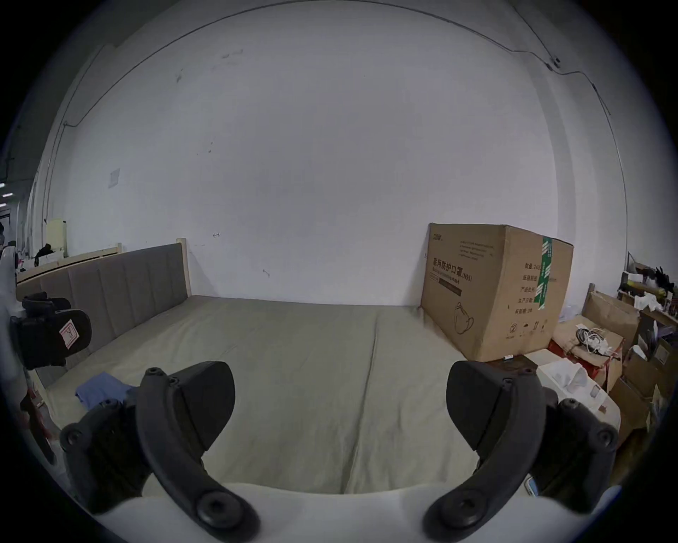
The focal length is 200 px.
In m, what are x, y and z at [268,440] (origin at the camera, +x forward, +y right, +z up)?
(0.314, -0.151, -0.361)

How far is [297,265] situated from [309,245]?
5.09 inches

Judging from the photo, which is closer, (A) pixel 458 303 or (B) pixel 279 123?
(A) pixel 458 303

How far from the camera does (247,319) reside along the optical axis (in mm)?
883

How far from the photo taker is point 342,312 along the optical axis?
1.03 m

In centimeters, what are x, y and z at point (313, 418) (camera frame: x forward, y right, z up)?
(39.3, -6.0, -34.7)

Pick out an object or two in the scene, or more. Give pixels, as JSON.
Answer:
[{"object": "blue garment", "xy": [101, 390]}]

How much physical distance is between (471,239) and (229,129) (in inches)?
56.82

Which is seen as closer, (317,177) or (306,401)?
(306,401)

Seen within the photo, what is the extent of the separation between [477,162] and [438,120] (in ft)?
1.19

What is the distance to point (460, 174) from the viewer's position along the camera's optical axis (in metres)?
0.98

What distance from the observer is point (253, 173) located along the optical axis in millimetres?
994

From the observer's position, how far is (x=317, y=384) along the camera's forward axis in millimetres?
514

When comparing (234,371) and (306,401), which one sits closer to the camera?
(306,401)

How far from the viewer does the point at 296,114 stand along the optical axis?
0.92 metres

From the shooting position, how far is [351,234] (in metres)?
1.08

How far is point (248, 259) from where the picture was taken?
1101 millimetres

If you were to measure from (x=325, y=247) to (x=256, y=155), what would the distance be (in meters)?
0.68
